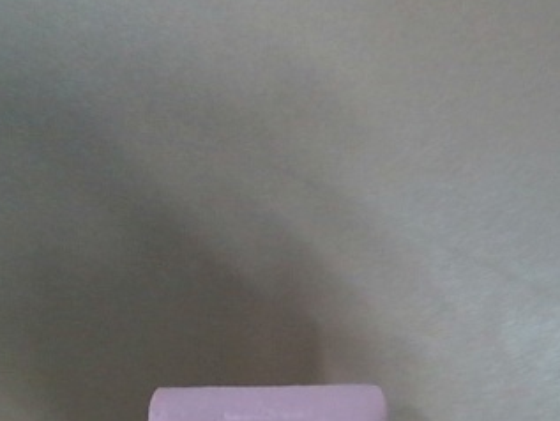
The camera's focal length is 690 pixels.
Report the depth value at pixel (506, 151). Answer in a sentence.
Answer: Seen from the camera, pixel (506, 151) lies at a depth of 21.0 centimeters.
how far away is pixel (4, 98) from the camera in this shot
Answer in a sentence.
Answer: From the look of it, pixel (4, 98) is 22.0 centimeters from the camera.
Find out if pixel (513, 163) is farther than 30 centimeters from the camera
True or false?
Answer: False
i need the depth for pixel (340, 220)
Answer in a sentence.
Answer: Pixel (340, 220) is at a depth of 21.4 centimeters.
